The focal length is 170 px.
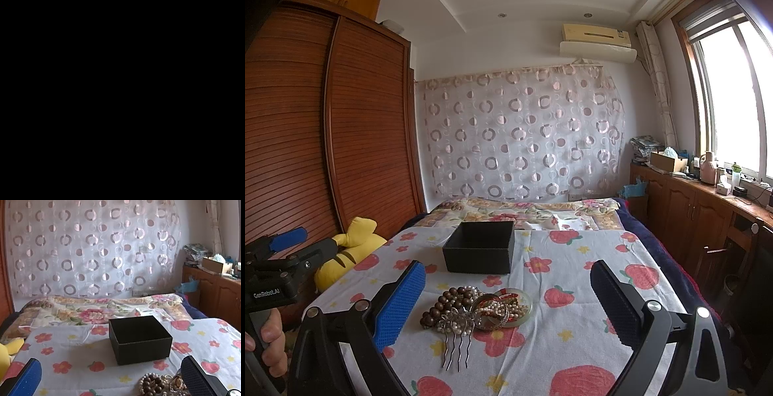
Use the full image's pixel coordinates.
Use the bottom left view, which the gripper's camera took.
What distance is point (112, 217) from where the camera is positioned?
2.006m

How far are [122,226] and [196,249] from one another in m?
1.057

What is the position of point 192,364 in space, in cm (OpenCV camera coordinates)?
(4.5, 3.9, 9.4)

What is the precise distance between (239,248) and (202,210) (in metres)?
0.871

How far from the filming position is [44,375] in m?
0.316

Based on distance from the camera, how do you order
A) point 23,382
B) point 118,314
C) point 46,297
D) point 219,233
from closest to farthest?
point 23,382 → point 118,314 → point 46,297 → point 219,233

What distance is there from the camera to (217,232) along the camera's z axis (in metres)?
1.921

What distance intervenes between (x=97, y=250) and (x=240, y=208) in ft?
6.259

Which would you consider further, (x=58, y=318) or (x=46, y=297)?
(x=46, y=297)

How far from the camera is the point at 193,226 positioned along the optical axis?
222.1cm

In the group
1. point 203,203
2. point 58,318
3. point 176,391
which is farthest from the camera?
point 203,203

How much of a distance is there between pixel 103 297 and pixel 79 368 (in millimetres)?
1960

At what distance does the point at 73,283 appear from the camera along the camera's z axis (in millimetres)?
2166

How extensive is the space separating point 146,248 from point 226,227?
116.7 cm

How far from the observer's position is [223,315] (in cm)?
159.8

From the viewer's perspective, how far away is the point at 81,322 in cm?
113.0

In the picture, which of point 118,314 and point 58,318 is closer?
point 58,318

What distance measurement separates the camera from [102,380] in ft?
1.035

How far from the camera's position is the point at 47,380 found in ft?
0.989

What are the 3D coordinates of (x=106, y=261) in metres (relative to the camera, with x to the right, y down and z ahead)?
(-0.174, -0.465, 2.165)

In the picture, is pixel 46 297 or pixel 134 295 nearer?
pixel 46 297

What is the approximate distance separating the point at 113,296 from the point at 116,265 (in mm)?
416

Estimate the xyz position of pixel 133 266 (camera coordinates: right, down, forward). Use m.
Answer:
(0.173, -0.406, 2.250)
